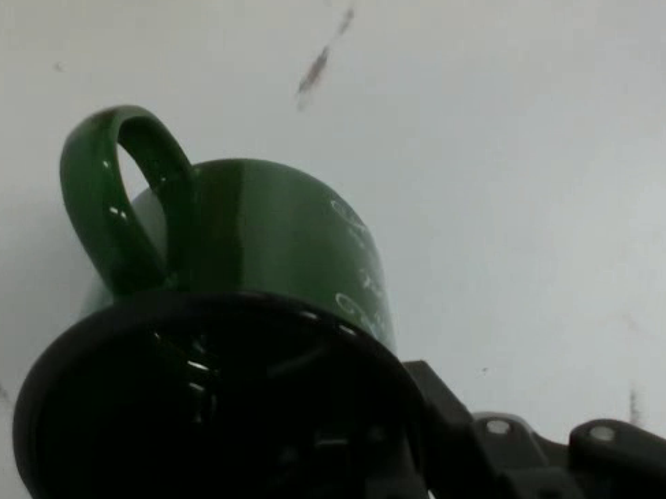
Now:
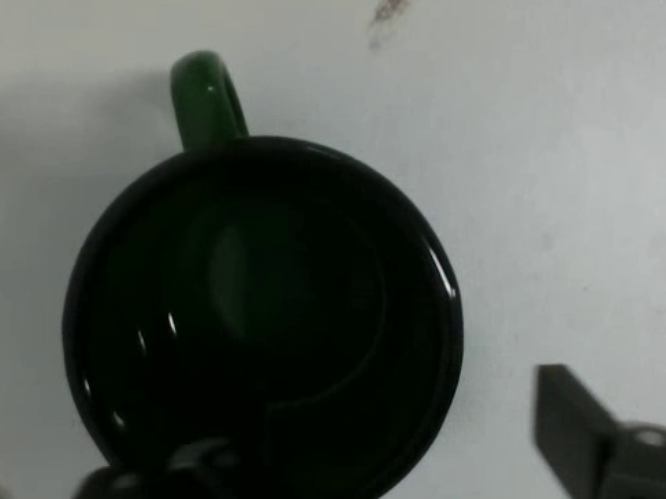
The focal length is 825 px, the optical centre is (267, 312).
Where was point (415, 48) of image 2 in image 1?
[327, 108]
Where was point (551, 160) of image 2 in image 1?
[427, 179]
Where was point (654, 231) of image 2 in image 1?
[503, 226]
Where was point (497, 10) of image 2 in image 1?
[381, 80]
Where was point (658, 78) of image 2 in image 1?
[496, 120]
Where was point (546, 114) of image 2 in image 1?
[420, 148]
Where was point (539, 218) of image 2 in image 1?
[421, 220]
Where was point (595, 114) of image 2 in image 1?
[454, 146]
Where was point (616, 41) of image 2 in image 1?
[464, 96]
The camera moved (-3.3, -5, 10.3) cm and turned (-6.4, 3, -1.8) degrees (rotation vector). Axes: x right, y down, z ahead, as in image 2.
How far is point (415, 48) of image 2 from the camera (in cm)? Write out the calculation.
Same point in image 1: (327, 108)
Lens distortion: small
With the camera's turn undone = (327, 108) rotated by (6.4, -3, 1.8) degrees = (293, 9)
Disparity in x = 293 − 415 = -122 px
Pixels from centre = 293 − 267 = 26 px
Depth = (focal length × move right − pixels from centre × move ahead) ÷ disparity = (825 × (-3.3) − 26 × 10.3) ÷ (-122) = (-2722.5 − 267.8) ÷ (-122) = -2990.3 ÷ (-122) = 24.5 cm
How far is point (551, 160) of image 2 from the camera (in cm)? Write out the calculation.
Same point in image 1: (427, 179)
Lens distortion: small
With the camera's turn undone = (427, 179) rotated by (6.4, -3, 1.8) degrees = (391, 89)
Disparity in x = 391 − 551 = -160 px
Pixels from centre = 391 − 267 = 124 px
Depth = (focal length × move right − pixels from centre × move ahead) ÷ disparity = (825 × (-3.3) − 124 × 10.3) ÷ (-160) = (-2722.5 − 1277.2) ÷ (-160) = -3999.7 ÷ (-160) = 25.0 cm
